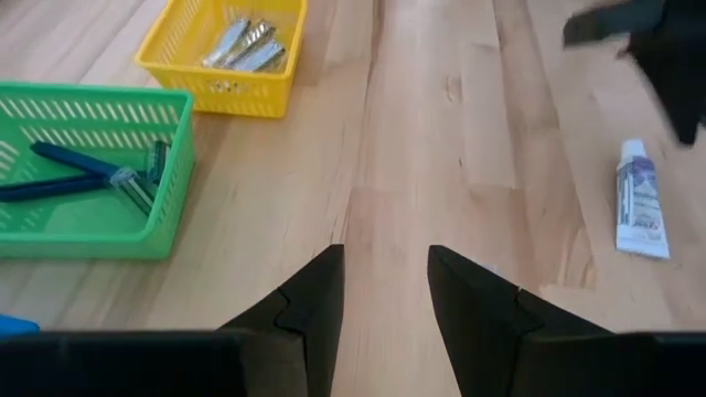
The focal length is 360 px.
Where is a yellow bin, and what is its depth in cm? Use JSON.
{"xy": [234, 93], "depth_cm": 27.5}
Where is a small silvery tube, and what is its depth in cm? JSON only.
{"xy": [236, 31], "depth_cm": 34.7}
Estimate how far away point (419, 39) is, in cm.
38.5
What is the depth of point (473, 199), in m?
0.28
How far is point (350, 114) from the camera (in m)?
0.32
